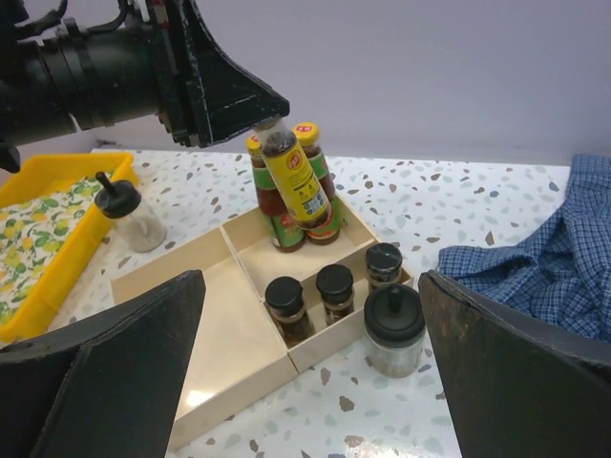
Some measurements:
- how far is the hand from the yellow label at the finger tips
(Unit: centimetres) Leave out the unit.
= 23.4
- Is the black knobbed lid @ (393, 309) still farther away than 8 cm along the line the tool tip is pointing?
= yep
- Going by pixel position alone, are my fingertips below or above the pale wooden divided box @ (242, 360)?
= above
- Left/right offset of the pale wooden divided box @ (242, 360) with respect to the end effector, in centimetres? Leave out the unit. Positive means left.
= 8.9
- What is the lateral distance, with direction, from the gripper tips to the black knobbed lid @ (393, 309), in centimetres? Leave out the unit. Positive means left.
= -8.0
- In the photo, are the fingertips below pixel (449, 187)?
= yep
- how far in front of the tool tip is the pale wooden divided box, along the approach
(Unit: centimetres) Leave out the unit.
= 10.2
